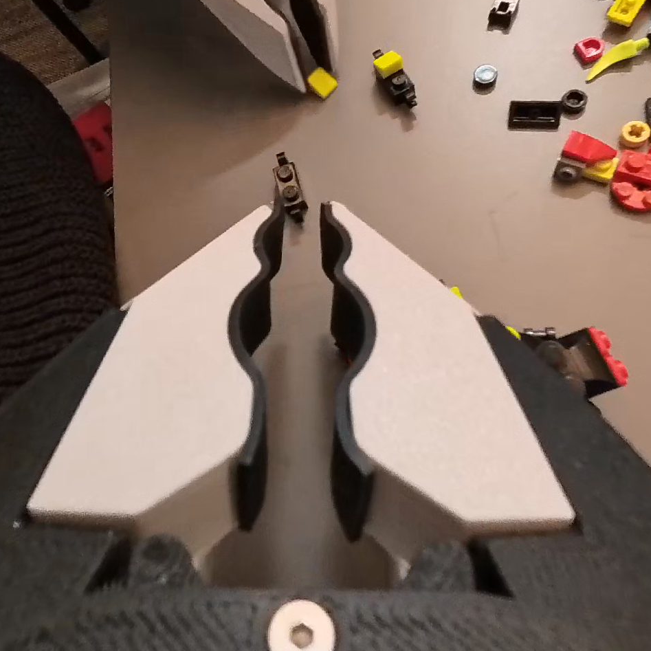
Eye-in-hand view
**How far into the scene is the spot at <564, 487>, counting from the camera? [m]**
The depth is 0.07 metres.

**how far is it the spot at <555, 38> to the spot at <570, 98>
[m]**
I get 0.03 metres.

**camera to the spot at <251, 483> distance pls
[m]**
0.08 metres, roughly.

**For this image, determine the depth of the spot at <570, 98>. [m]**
Depth: 0.18 metres.

